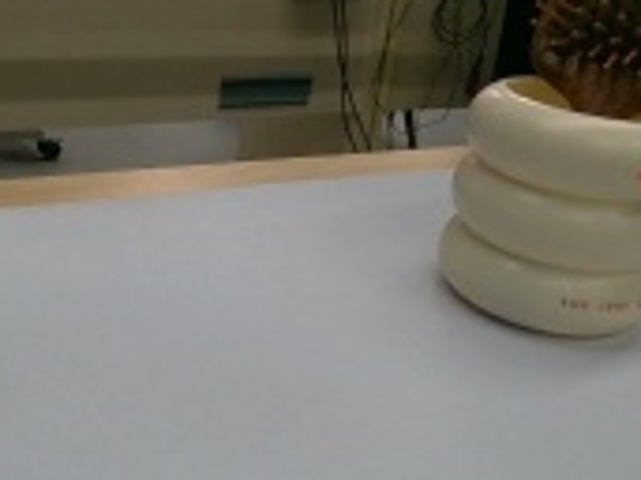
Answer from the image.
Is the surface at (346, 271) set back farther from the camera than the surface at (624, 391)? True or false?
True
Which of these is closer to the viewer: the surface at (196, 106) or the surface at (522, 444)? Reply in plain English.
Between the surface at (196, 106) and the surface at (522, 444), the lens is nearest to the surface at (522, 444).
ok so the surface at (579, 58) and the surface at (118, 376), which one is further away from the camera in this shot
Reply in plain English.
Seen from the camera, of the surface at (579, 58) and the surface at (118, 376) the further one is the surface at (579, 58).
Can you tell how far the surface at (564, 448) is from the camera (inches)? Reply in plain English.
The estimated depth of the surface at (564, 448) from the camera is 12.1 inches.
